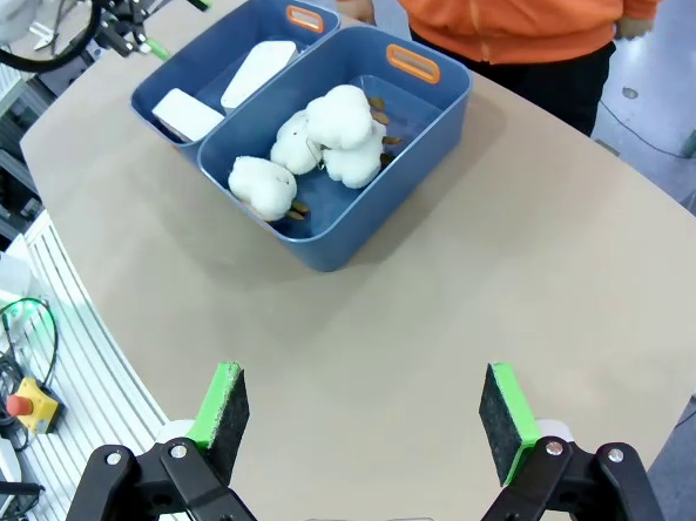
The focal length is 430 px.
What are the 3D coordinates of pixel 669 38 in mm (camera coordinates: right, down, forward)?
(1815, -1265, 1654)

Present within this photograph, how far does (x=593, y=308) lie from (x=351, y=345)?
0.848 feet

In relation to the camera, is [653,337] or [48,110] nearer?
[653,337]

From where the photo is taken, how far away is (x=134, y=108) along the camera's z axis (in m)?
0.52

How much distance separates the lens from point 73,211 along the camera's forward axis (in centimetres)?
58.9

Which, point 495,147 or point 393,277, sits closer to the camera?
point 393,277

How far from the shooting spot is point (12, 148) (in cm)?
154.1

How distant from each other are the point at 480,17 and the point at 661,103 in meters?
1.64

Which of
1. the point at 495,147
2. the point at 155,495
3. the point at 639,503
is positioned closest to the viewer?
the point at 639,503

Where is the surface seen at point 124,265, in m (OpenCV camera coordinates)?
(-0.303, 0.007, 0.522)

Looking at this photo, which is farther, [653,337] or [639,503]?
[653,337]

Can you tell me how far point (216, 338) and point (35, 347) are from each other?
21.30 inches

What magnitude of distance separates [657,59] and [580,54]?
1.78 metres

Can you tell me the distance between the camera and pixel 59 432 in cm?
60.1

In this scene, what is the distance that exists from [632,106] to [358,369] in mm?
1840

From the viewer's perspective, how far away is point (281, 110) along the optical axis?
1.670 feet

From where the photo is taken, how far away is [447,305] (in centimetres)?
42.4

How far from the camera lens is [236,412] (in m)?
0.12

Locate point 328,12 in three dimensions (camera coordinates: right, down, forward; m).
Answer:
(-0.028, -0.346, 0.522)

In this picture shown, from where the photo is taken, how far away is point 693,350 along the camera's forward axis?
1.140ft

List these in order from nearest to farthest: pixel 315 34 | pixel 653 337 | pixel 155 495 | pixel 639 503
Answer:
pixel 639 503 < pixel 155 495 < pixel 653 337 < pixel 315 34

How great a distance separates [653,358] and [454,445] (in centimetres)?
23.1

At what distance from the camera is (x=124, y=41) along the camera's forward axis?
0.42 metres
